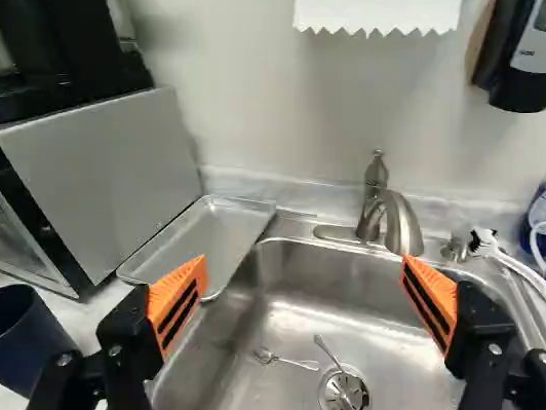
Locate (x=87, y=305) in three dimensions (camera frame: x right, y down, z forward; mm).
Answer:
(-337, 185, 482)

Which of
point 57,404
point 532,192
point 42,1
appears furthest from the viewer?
point 532,192

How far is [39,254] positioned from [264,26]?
562 millimetres

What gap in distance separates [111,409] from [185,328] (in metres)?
0.374

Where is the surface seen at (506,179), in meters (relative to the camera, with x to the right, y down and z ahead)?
(0.504, -0.056, 0.465)

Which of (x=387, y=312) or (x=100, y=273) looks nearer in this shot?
(x=100, y=273)

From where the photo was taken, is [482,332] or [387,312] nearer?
[482,332]

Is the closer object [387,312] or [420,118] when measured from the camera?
[420,118]

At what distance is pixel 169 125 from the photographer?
582 millimetres

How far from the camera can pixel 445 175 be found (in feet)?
1.679

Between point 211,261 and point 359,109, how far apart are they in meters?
0.459

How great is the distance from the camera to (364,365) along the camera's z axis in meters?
0.512

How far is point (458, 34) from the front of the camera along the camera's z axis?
38.3cm

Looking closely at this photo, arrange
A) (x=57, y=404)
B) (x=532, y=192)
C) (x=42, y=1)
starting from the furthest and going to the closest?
1. (x=532, y=192)
2. (x=42, y=1)
3. (x=57, y=404)

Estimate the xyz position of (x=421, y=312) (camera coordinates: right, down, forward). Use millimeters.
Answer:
(92, 67, 140)

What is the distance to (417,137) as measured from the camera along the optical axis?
49.5 centimetres

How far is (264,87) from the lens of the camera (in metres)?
0.564

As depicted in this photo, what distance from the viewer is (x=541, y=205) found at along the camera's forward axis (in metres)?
0.405

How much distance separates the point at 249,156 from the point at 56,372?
608 millimetres

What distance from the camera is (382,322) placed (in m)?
0.555

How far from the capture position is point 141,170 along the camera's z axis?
53.3 centimetres

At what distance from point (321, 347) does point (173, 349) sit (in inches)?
12.91

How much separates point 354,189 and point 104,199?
20.52 inches
